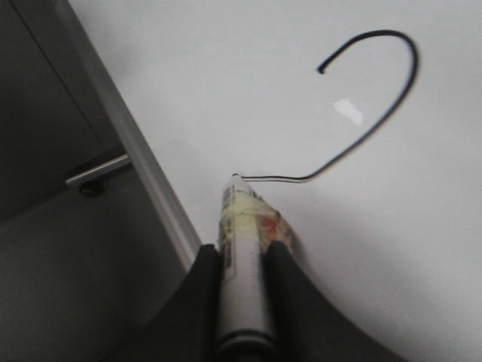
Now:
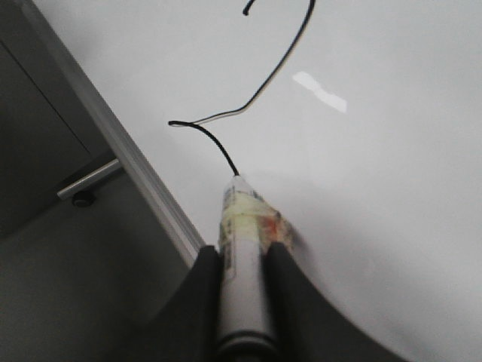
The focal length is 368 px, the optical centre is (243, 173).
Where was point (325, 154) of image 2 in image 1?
[403, 248]
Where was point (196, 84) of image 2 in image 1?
[241, 122]
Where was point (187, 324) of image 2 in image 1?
on the gripper
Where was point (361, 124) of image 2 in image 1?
[460, 225]
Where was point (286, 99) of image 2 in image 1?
[357, 167]
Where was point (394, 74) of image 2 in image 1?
out of view
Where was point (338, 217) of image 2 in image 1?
[411, 329]
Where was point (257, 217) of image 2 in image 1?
moved
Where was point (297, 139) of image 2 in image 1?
[366, 218]
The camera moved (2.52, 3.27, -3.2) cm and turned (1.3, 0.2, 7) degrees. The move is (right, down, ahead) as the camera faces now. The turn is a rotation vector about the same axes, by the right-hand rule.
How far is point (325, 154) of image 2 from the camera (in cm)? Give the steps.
In image 1: (403, 248)
Lens distortion: small
With the camera's turn undone = (403, 248) rotated by (-1.3, -0.2, -7) degrees = (411, 237)
Disparity in x = 411 − 325 = 86 px
Pixels from centre = 411 − 243 = 168 px
Depth = (focal length × move right − pixels from centre × move ahead) ÷ disparity = (368 × 2.52 − 168 × (-3.2)) ÷ 86 = (927.36 − (-537.6)) ÷ 86 = 1464.96 ÷ 86 = 17.0 cm
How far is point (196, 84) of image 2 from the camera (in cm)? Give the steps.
In image 1: (241, 122)
Lens distortion: small
With the camera's turn undone = (241, 122) rotated by (-1.3, -0.2, -7) degrees = (234, 131)
Disparity in y = 131 − 84 = 47 px
Pixels from centre = 131 − 173 = -42 px
Depth = (focal length × move down − pixels from centre × move ahead) ÷ disparity = (368 × 3.27 − (-42) × (-3.2)) ÷ 47 = (1203.36 − 134.4) ÷ 47 = 1068.96 ÷ 47 = 22.7 cm
